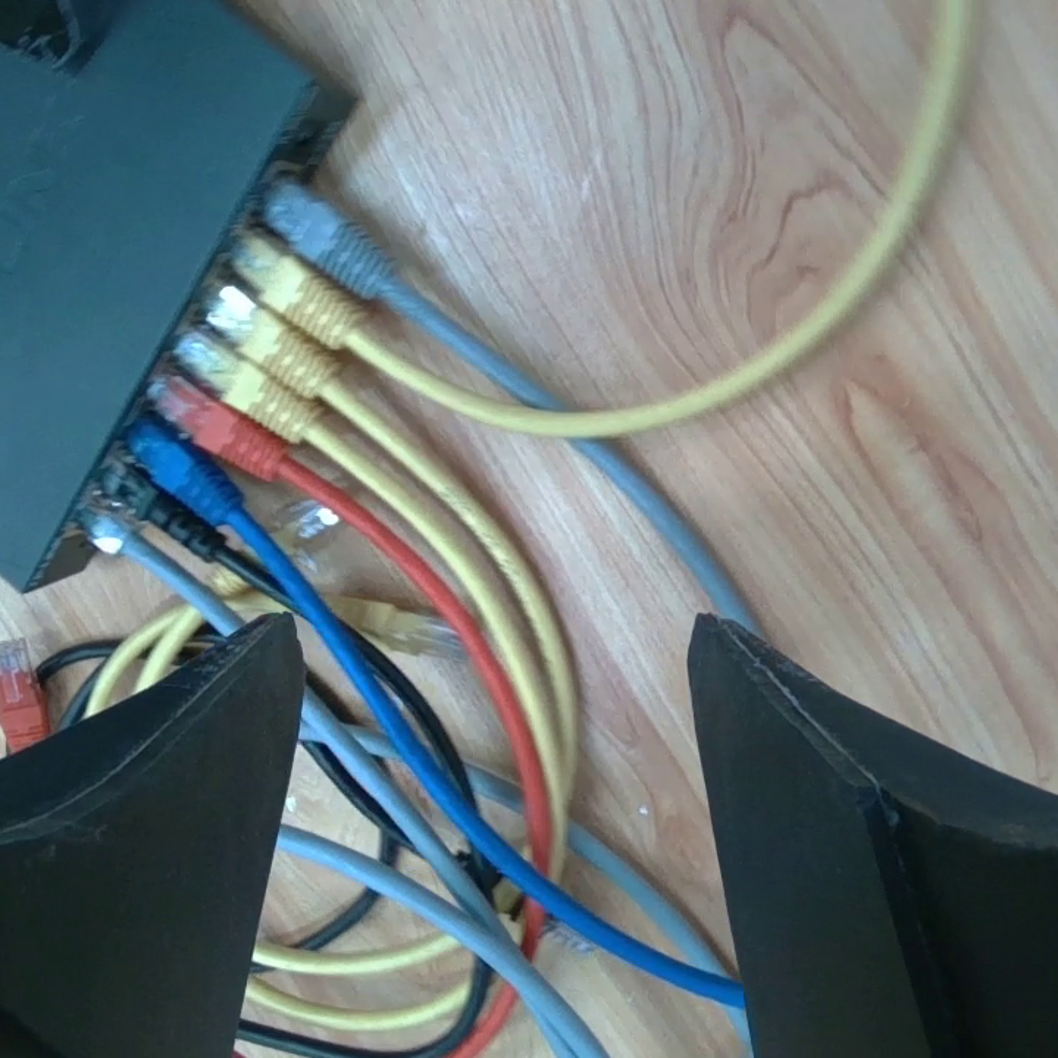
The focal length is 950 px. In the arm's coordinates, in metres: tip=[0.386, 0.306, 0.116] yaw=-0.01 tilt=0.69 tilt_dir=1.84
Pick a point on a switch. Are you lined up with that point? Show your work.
Switch: pixel (9, 243)
Where the gripper would land if lowered straight down: (581, 510)
Offset right in the image ≈ -0.143 m
Offset up in the image ≈ 0.069 m
Image right, in the arm's axes = (cos(yaw), sin(yaw)) = (cos(-0.01), sin(-0.01)) = (1.000, -0.010)
Image up, in the arm's axes = (-sin(yaw), cos(yaw)) = (0.010, 1.000)
Move = offset right × image right + offset up × image up = -0.143 × (1.000, -0.010) + 0.069 × (0.010, 1.000) = (-0.142, 0.070) m
Goal = tip + move = (0.386, 0.306) + (-0.142, 0.070) = (0.244, 0.376) m
Distance to move = √((-0.142)² + 0.070²) = 0.158 m
Lined up (within 0.02 m)? 0.158 ≥ 0.02, so no
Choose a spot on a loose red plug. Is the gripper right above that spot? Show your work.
Loose red plug: pixel (18, 694)
Where the gripper would land if lowered straight down: (581, 510)
Offset right in the image ≈ -0.181 m
Offset up in the image ≈ -0.067 m
Image right, in the arm's axes = (cos(yaw), sin(yaw)) = (cos(-0.01), sin(-0.01)) = (1.000, -0.010)
Image up, in the arm's axes = (-sin(yaw), cos(yaw)) = (0.010, 1.000)
Move = offset right × image right + offset up × image up = -0.181 × (1.000, -0.010) + (-0.067) × (0.010, 1.000) = (-0.182, -0.065) m
Goal = tip + move = (0.386, 0.306) + (-0.182, -0.065) = (0.204, 0.241) m
Distance to move = √((-0.182)² + (-0.065)²) = 0.193 m
Lined up (within 0.02 m)? 0.193 ≥ 0.02, so no
